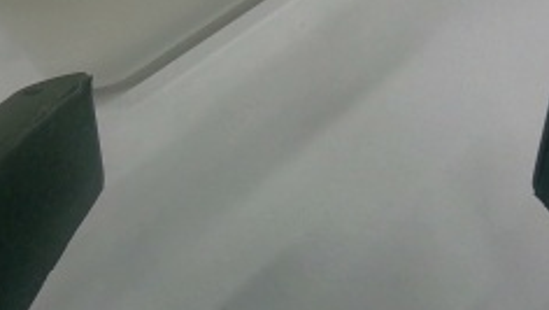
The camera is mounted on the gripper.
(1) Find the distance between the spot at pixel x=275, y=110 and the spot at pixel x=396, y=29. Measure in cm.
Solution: 5.2 cm
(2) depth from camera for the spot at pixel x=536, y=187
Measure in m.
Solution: 0.097 m
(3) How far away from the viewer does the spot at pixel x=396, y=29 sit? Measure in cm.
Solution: 16.8 cm
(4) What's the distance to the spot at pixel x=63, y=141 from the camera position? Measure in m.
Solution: 0.085 m
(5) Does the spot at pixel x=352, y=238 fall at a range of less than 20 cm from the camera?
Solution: yes
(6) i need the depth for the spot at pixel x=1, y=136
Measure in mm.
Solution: 74 mm
